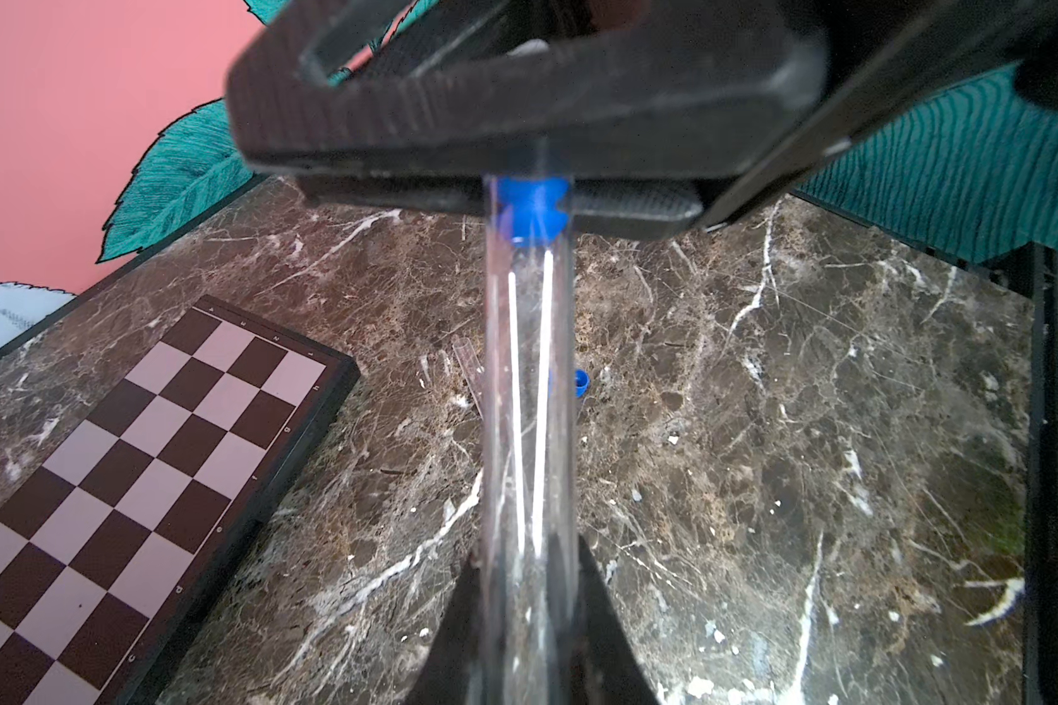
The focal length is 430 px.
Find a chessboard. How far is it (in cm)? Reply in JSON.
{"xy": [69, 603], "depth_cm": 23.8}
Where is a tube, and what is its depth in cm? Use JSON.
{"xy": [527, 566], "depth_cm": 6.5}
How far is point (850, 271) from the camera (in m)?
0.423
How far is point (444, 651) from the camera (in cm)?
5.9
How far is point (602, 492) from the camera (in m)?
0.306
